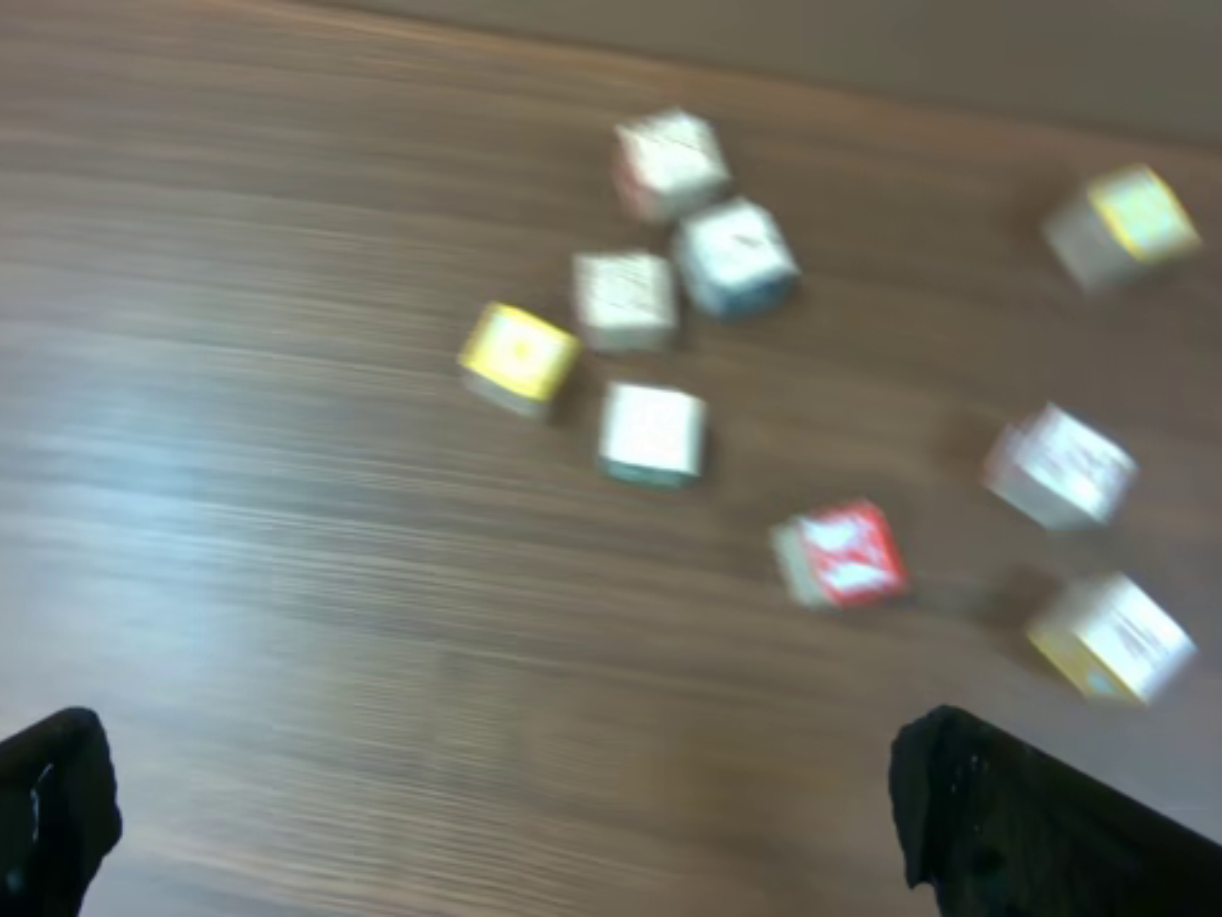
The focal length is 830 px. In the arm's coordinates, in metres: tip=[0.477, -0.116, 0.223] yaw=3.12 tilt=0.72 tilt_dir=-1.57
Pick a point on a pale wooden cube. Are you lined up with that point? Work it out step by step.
Pale wooden cube: pixel (1108, 635)
Where the gripper would land, going straight down: (523, 704)
Error right in the image ≈ 0.208 m
Error up in the image ≈ 0.026 m
Image right, in the arm's axes = (cos(yaw), sin(yaw)) = (cos(3.12), sin(3.12)) = (-1.000, 0.022)
Image up, in the arm's axes = (-sin(yaw), cos(yaw)) = (-0.022, -1.000)
Move = error right · image right + error up · image up = 0.208 · (-1.000, 0.022) + 0.026 · (-0.022, -1.000) = (-0.209, -0.021) m
Target = tip + move = (0.477, -0.116) + (-0.209, -0.021) = (0.268, -0.137) m
Distance to move = √((-0.209)² + (-0.021)²) = 0.210 m
Lined up (within 0.02 m)? 0.210 ≥ 0.02, so no
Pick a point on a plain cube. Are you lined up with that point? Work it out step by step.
Plain cube: pixel (650, 416)
Where the gripper would land, going straight down: (523, 704)
Error right in the image ≈ 0.048 m
Error up in the image ≈ 0.106 m
Image right, in the arm's axes = (cos(yaw), sin(yaw)) = (cos(3.12), sin(3.12)) = (-1.000, 0.022)
Image up, in the arm's axes = (-sin(yaw), cos(yaw)) = (-0.022, -1.000)
Move = error right · image right + error up · image up = 0.048 · (-1.000, 0.022) + 0.106 · (-0.022, -1.000) = (-0.050, -0.105) m
Target = tip + move = (0.477, -0.116) + (-0.050, -0.105) = (0.427, -0.221) m
Distance to move = √((-0.050)² + (-0.105)²) = 0.116 m
Lined up (within 0.02 m)? 0.116 ≥ 0.02, so no
